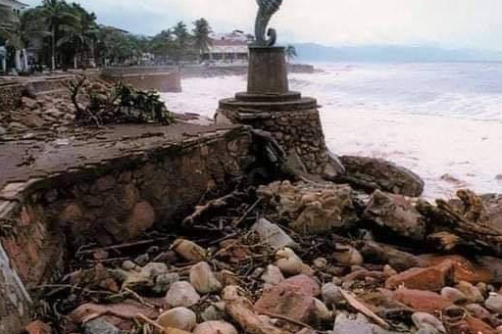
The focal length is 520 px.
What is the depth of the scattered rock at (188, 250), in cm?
444.1
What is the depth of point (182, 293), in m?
3.42
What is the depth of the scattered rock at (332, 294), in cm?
354.1
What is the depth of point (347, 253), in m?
4.99
